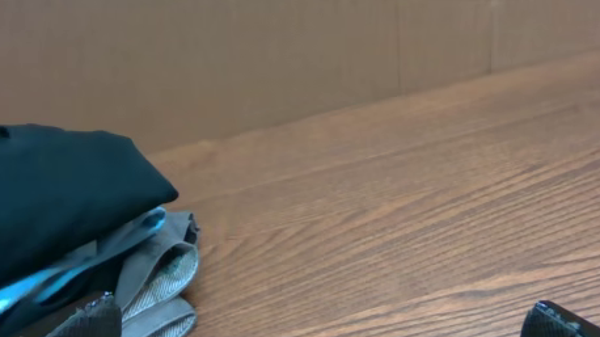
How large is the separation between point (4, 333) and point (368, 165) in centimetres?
35.2

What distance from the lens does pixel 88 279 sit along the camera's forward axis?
0.910 feet

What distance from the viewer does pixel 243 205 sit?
0.461 meters

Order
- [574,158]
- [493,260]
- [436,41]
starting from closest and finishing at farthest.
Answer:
[493,260], [574,158], [436,41]

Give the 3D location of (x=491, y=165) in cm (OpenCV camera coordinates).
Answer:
(20.1, -0.3, 43.2)

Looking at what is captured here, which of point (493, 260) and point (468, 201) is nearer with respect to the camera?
point (493, 260)

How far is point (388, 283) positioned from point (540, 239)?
0.425 feet

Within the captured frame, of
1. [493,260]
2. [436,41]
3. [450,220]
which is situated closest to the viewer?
[493,260]

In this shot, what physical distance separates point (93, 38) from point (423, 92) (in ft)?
1.480

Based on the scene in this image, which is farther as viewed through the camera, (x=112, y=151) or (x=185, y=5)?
(x=185, y=5)

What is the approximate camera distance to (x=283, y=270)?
362mm

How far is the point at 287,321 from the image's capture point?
1.031 ft

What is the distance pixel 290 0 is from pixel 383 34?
13.8 cm

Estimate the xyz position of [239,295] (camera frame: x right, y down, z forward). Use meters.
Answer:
(-0.048, 0.102, 0.347)

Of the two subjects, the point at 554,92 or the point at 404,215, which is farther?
the point at 554,92

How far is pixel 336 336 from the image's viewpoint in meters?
0.295

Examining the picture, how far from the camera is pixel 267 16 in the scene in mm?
553

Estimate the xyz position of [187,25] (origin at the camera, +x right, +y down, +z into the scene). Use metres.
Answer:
(-0.140, -0.180, 0.544)

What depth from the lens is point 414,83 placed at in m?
0.630

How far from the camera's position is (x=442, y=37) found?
0.601 metres

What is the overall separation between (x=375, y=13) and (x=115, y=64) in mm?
346

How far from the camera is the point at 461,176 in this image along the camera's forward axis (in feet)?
1.399

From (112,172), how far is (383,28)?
1.407 feet
